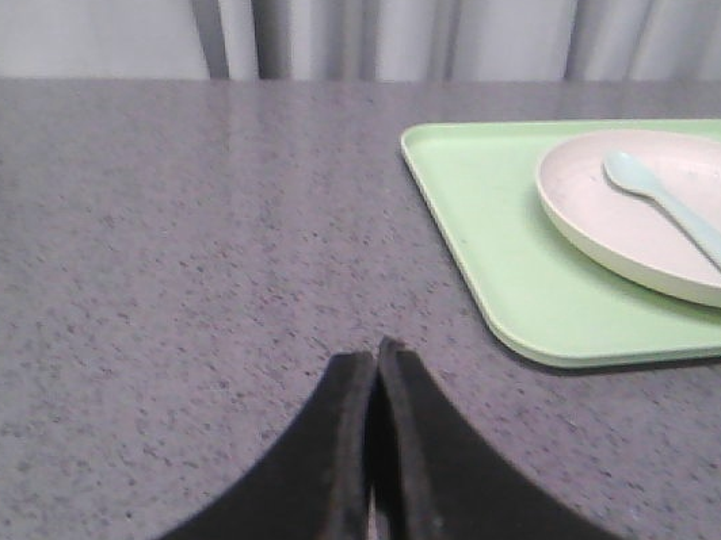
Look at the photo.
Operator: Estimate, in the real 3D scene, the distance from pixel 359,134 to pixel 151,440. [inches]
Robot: 12.8 in
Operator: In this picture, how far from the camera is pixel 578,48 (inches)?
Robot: 26.2 in
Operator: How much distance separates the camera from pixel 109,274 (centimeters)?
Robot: 36.0 cm
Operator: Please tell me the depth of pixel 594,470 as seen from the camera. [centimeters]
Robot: 26.6 cm
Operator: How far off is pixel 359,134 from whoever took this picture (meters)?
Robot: 0.529 m
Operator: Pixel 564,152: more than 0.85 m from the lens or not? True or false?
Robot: false
